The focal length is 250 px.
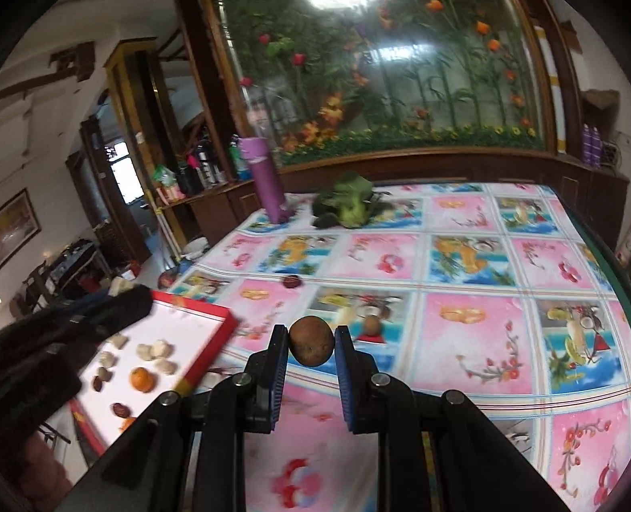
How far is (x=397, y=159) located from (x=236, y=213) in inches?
40.80

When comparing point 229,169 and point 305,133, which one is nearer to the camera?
point 305,133

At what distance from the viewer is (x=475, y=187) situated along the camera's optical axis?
17.85 inches

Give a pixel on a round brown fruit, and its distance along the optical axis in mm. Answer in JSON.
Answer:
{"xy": [312, 345], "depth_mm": 108}

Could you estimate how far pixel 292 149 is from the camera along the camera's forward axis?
1390mm

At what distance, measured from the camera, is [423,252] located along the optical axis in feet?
1.133

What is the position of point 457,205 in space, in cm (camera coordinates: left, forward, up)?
(-28.5, 43.3, 10.5)

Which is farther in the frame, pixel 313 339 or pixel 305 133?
pixel 305 133

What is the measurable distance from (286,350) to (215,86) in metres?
1.860

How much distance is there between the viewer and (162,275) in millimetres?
2113

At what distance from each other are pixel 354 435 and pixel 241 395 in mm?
143

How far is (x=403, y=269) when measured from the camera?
323 millimetres

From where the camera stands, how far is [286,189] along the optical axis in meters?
1.481

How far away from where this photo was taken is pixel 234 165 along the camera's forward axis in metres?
1.545

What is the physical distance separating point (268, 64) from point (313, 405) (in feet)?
5.270

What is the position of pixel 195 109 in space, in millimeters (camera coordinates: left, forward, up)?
(2762, 4519, 3458)

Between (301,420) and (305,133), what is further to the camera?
(305,133)

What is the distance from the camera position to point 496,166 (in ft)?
3.050
